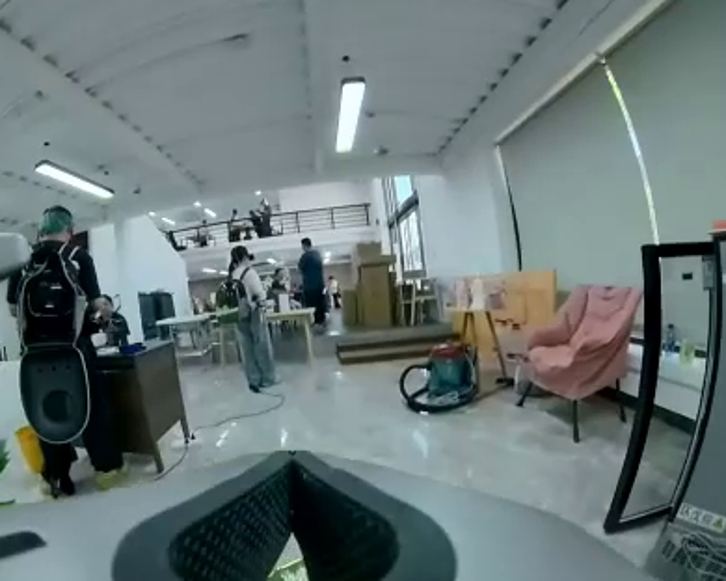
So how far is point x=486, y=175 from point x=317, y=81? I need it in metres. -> 2.2 metres
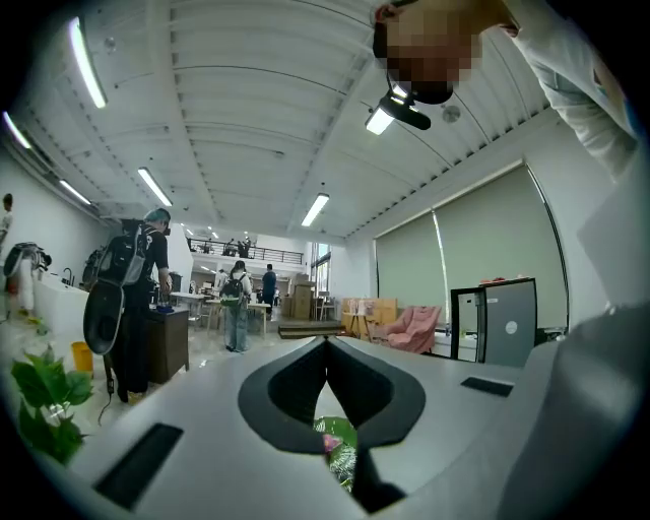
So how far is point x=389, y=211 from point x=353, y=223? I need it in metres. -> 1.0 metres
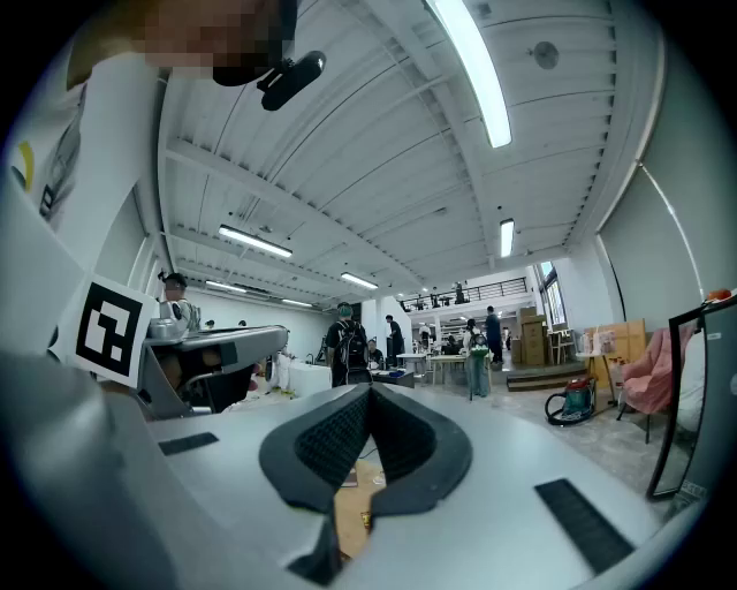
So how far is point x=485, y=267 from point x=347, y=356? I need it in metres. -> 3.9 metres
